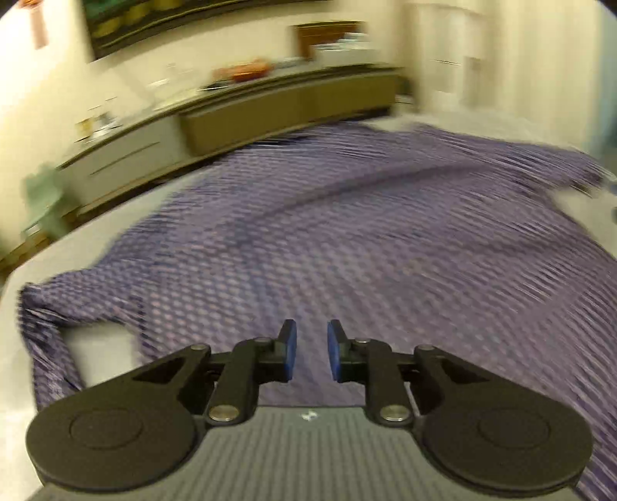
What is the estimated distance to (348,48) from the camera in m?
1.11

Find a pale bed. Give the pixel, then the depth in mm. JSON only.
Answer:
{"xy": [89, 246], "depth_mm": 303}

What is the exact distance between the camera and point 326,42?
1326mm

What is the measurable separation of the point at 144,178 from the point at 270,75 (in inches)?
30.34

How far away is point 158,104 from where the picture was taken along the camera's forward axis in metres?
1.07

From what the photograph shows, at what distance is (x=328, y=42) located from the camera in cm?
132.8

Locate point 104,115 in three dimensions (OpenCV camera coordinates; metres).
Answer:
(-1.068, -0.752, 1.037)

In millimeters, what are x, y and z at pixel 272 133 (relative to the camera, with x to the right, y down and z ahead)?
(-192, -614, 1282)

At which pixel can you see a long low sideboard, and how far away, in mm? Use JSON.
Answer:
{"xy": [269, 108], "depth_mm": 1193}

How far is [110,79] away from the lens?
3.298 ft

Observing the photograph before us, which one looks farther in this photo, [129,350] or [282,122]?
[282,122]

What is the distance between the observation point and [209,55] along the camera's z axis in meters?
1.18

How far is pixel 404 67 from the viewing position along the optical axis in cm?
161.9

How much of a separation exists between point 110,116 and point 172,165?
509 mm

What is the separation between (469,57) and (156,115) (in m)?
1.82

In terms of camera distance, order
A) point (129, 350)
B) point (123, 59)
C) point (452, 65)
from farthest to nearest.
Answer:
point (452, 65) → point (123, 59) → point (129, 350)

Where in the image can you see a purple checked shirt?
[385, 231]

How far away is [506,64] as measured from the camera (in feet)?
3.72

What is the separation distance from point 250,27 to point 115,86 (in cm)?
79.8
